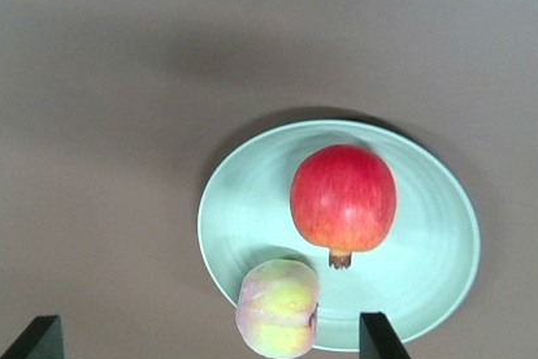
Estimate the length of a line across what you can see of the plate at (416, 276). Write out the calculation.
Actual size ≈ 22.1 cm
Edges: (217, 166), (463, 297)
Size in the image = √((463 - 217)² + (297 - 166)²) = 279 px
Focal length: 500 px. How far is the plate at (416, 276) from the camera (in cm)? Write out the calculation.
Depth = focal length × actual size / size in the image = 500 × 22.1 / 279 = 39.6 cm
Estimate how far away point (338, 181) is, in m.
0.33
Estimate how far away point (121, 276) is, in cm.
50.8
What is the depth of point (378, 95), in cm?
37.1
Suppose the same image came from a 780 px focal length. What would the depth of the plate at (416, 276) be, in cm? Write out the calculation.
Depth = focal length × actual size / size in the image = 780 × 22.1 / 279 = 61.8 cm
